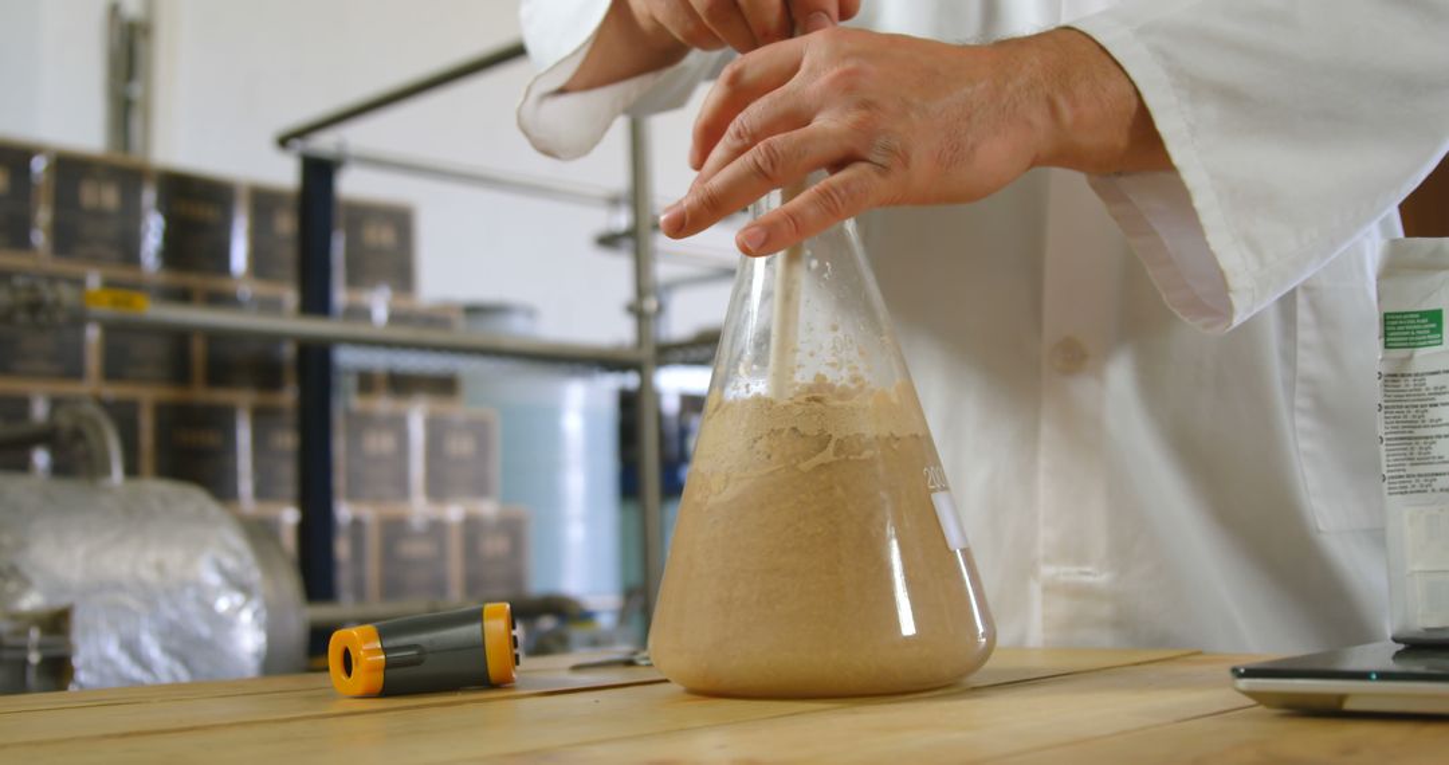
The distance between the lens and the erlenmeyer flask at [815, 505] is 1.05 metres.
Judging from the image, the lab coat cuff at [1175, 200] is about 0.18 metres long.
The camera is separated from the lab coat cuff at [1175, 200] by 1.17 metres.
